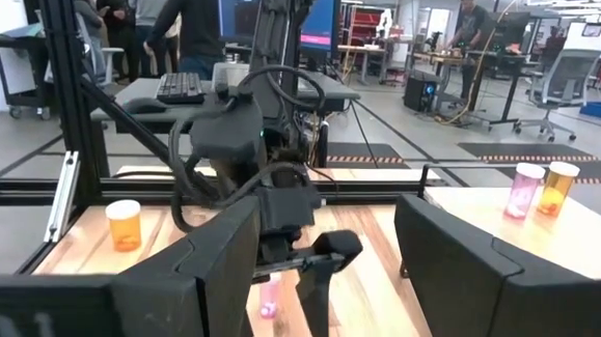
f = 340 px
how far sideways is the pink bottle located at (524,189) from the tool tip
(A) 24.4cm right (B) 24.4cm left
(A)
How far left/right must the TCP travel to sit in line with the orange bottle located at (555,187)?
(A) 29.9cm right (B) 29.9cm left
(A)
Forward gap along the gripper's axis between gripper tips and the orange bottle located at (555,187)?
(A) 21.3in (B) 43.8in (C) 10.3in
(C)
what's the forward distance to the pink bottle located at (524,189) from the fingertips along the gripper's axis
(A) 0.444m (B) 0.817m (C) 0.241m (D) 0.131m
(C)
